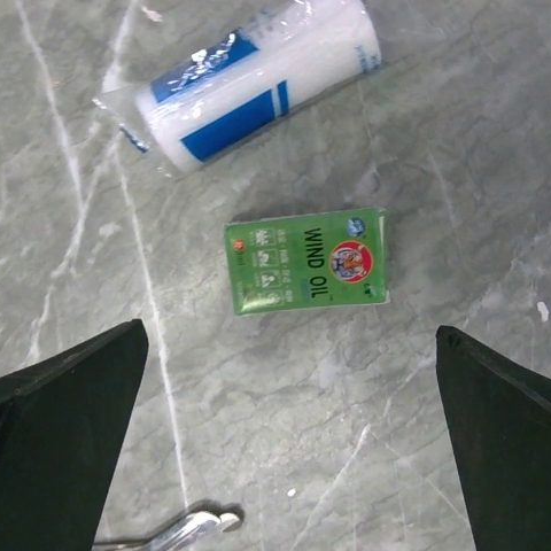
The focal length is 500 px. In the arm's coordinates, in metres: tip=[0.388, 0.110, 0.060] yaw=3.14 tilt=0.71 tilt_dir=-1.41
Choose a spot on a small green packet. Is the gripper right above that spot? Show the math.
Small green packet: at (305, 261)
Going straight down, the gripper lands at: (304, 309)
Gap right in the picture ≈ 0.001 m
Gap up in the picture ≈ 0.017 m
Picture right, in the arm's axes = (cos(yaw), sin(yaw)) = (cos(3.14), sin(3.14)) = (-1.000, 0.002)
Picture up, in the arm's axes = (-sin(yaw), cos(yaw)) = (-0.002, -1.000)
Move = gap right × picture right + gap up × picture up = 0.001 × (-1.000, 0.002) + 0.017 × (-0.002, -1.000) = (-0.001, -0.017) m
Target = tip + move = (0.388, 0.110) + (-0.001, -0.017) = (0.387, 0.093) m
Distance to move = √((-0.001)² + (-0.017)²) = 0.017 m
Lined up (within 0.02 m)? 0.017 < 0.02, so yes
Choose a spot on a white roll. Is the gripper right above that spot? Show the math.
White roll: at (305, 46)
Going straight down, the gripper lands at: (304, 309)
Gap right in the picture ≈ 0.002 m
Gap up in the picture ≈ 0.087 m
Picture right, in the arm's axes = (cos(yaw), sin(yaw)) = (cos(3.14), sin(3.14)) = (-1.000, 0.002)
Picture up, in the arm's axes = (-sin(yaw), cos(yaw)) = (-0.002, -1.000)
Move = gap right × picture right + gap up × picture up = 0.002 × (-1.000, 0.002) + 0.087 × (-0.002, -1.000) = (-0.002, -0.087) m
Target = tip + move = (0.388, 0.110) + (-0.002, -0.087) = (0.386, 0.023) m
Distance to move = √((-0.002)² + (-0.087)²) = 0.087 m
Lined up (within 0.02 m)? 0.087 ≥ 0.02, so no
